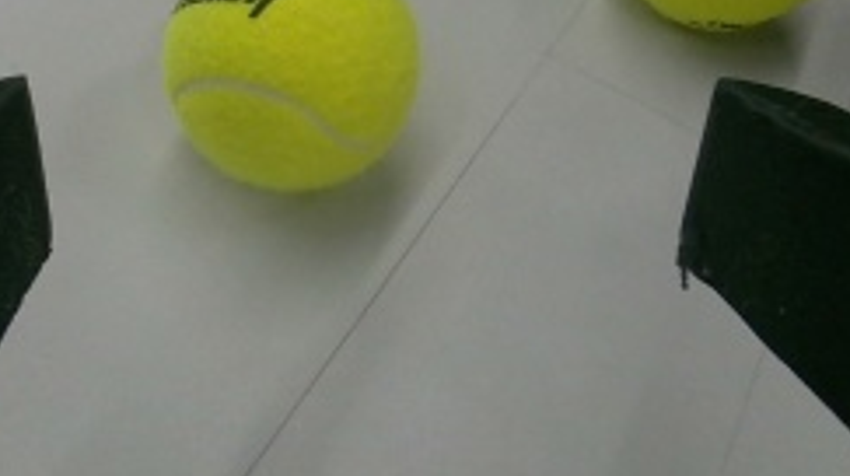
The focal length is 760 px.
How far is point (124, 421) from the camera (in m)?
0.178
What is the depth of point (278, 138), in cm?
17.7
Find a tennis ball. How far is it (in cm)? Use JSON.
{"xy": [288, 33], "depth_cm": 16.9}
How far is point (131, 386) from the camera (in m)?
0.183
